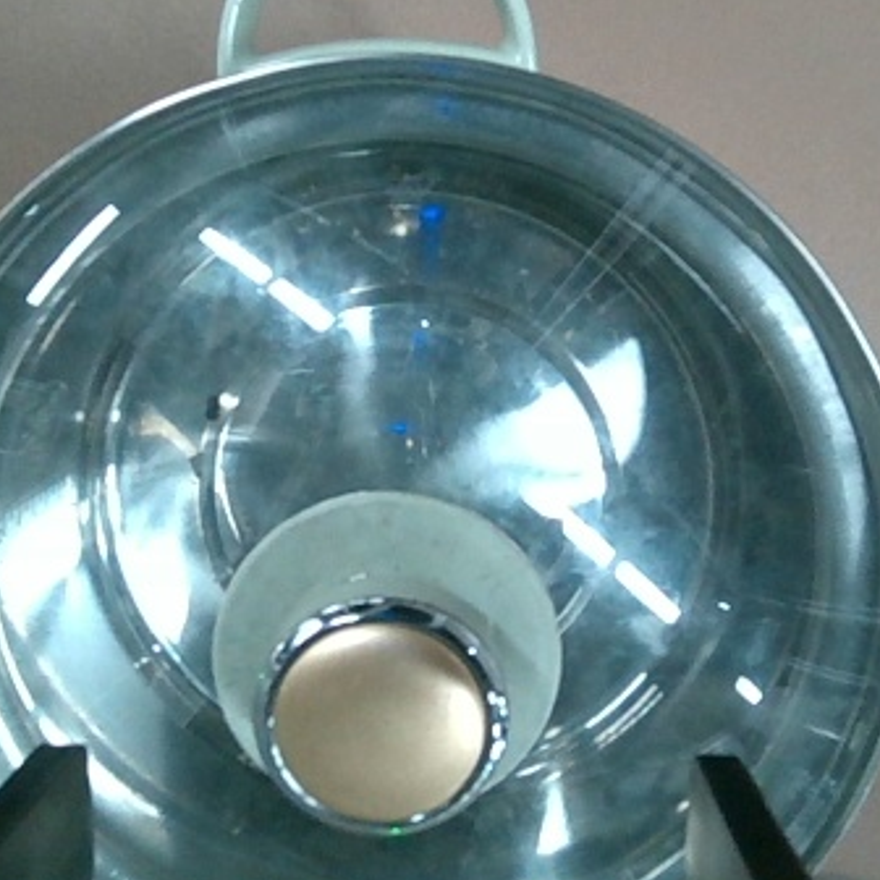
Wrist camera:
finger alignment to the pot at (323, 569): Left by 14 millimetres, up by 34 millimetres.
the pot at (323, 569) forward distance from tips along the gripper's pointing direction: 25 millimetres.
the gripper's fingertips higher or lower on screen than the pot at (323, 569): Lower.
